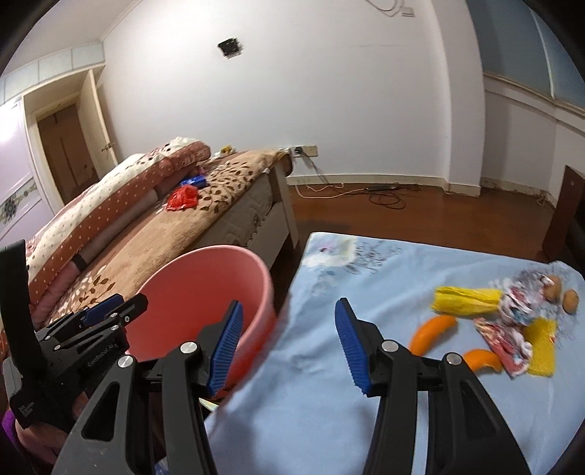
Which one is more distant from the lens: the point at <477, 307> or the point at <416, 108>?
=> The point at <416, 108>
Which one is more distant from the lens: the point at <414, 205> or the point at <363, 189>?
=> The point at <363, 189>
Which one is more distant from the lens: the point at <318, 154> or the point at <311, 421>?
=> The point at <318, 154>
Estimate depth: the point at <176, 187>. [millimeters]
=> 703 millimeters
